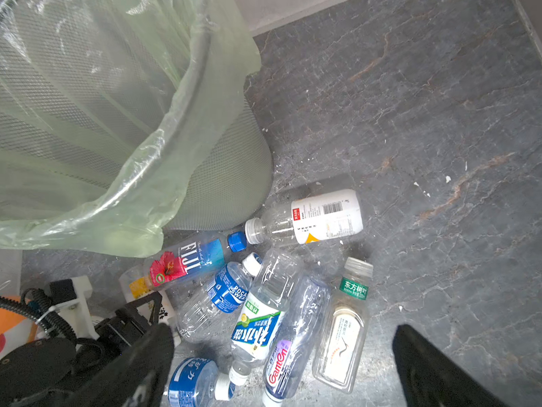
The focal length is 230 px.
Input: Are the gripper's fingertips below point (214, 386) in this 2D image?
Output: No.
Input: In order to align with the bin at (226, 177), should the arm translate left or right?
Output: I'm going with left.
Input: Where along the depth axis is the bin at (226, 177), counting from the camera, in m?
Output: Its depth is about 0.259 meters.
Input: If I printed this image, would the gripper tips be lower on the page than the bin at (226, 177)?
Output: Yes.
